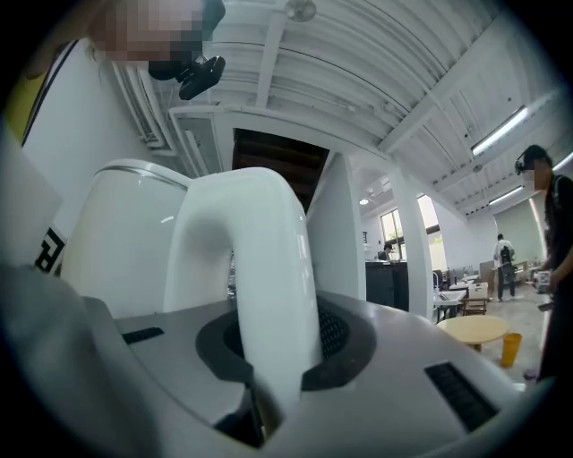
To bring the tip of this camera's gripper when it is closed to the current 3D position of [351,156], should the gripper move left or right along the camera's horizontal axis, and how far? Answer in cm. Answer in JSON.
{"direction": "right", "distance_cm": 88.4}

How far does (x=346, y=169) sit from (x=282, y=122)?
0.922 metres

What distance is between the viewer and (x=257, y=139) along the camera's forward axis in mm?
1603

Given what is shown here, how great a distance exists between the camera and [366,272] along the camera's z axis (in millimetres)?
1307

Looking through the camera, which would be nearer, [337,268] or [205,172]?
[337,268]

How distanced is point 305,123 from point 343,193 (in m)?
0.908

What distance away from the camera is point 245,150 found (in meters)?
1.712

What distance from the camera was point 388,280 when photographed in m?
1.347

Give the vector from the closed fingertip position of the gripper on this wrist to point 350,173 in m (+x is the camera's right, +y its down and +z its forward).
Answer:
(0.780, -0.689, 1.385)

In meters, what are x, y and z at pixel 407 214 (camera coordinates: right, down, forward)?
(1.588, -0.159, 1.423)

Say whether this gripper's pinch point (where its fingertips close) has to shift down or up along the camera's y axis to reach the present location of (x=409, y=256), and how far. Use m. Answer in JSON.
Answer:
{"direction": "down", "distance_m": 0.322}

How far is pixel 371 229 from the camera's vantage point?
519.6 cm

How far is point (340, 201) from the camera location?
1547 millimetres

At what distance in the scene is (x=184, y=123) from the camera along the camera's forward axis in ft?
4.221

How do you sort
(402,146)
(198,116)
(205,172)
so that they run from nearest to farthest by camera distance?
(198,116) → (402,146) → (205,172)

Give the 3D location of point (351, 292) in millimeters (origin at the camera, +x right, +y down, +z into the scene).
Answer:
(603, 615, 1120)

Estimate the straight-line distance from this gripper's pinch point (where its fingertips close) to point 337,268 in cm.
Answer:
146.8

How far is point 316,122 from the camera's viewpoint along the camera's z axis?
1303mm

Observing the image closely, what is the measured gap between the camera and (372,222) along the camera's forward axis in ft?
17.446

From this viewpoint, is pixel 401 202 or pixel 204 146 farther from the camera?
pixel 204 146

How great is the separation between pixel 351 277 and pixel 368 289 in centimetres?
34.5

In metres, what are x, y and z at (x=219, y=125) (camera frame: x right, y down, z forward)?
(-0.793, -1.195, 1.288)

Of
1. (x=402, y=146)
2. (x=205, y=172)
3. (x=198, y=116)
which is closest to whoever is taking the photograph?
(x=198, y=116)

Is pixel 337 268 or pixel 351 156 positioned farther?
pixel 351 156

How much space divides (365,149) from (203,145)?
2.327 meters

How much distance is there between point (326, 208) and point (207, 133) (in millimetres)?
2028

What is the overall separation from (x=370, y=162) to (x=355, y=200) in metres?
0.836
